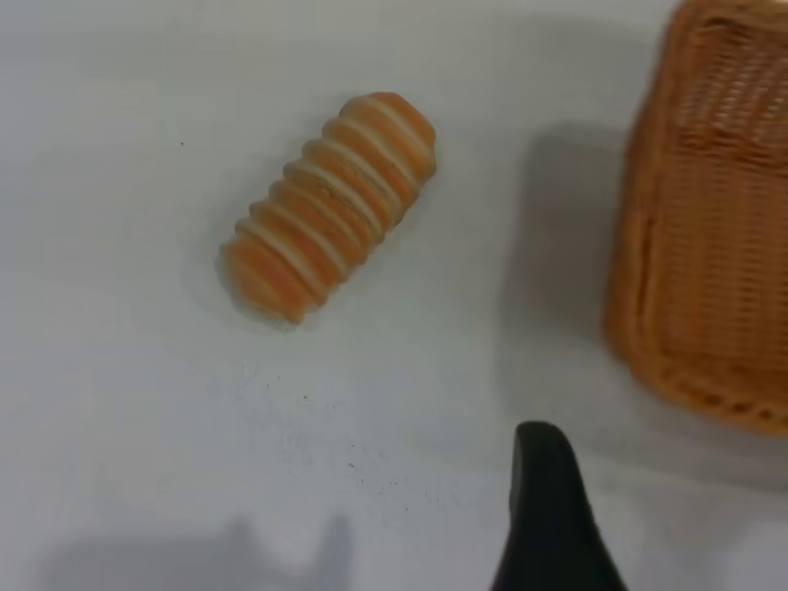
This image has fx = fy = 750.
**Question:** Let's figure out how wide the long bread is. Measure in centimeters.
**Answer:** It measures about 5.2cm.

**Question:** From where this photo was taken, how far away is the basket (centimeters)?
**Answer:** 40.9cm from the camera.

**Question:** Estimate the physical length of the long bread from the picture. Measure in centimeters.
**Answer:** Somewhere around 11.5cm.

